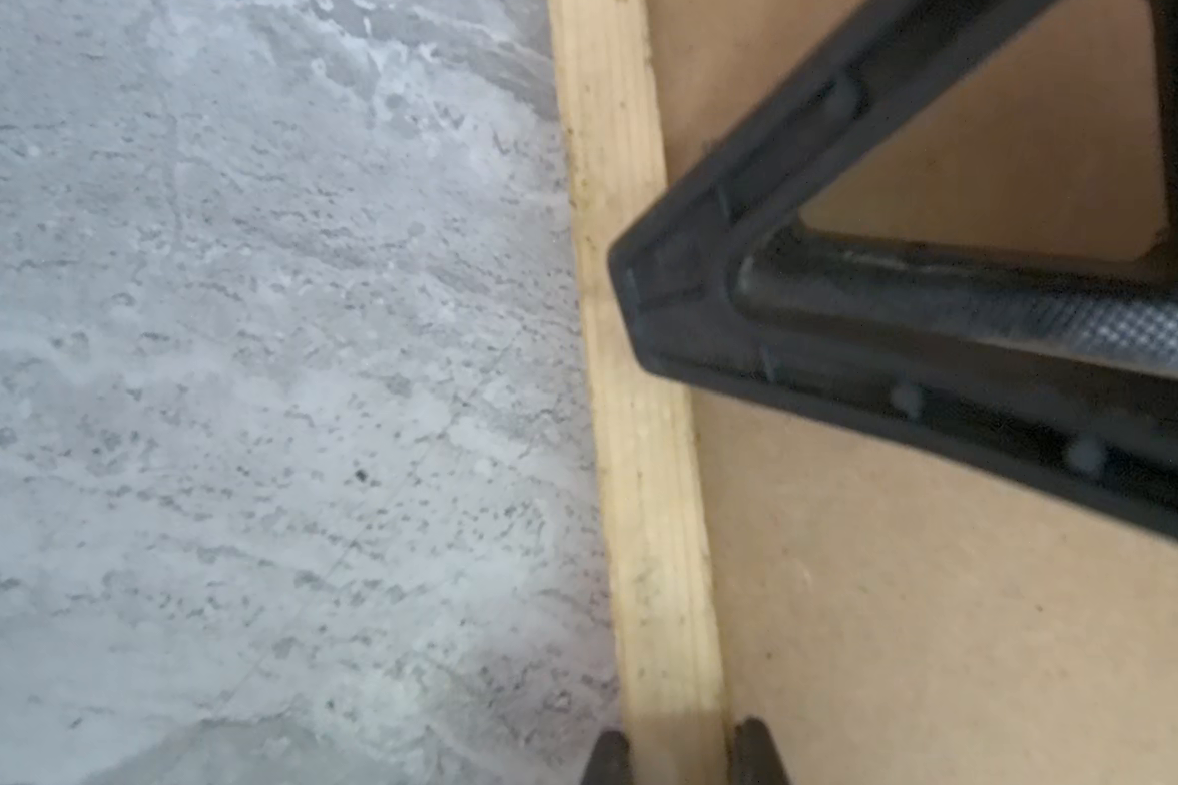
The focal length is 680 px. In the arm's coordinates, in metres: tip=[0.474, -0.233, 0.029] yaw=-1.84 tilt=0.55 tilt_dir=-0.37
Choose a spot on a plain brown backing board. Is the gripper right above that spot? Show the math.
Plain brown backing board: pixel (1112, 751)
Where the gripper would land: (675, 771)
Offset right in the image ≈ 0.069 m
Offset up in the image ≈ -0.002 m
Image right, in the arm's axes = (cos(yaw), sin(yaw)) = (cos(-1.84), sin(-1.84)) = (-0.266, -0.964)
Image up, in the arm's axes = (-sin(yaw), cos(yaw)) = (0.964, -0.266)
Move = offset right × image right + offset up × image up = 0.069 × (-0.266, -0.964) + (-0.002) × (0.964, -0.266) = (-0.020, -0.066) m
Target = tip + move = (0.474, -0.233) + (-0.020, -0.066) = (0.454, -0.299) m
Distance to move = √((-0.020)² + (-0.066)²) = 0.069 m
Lined up (within 0.02 m)? 0.069 ≥ 0.02, so no
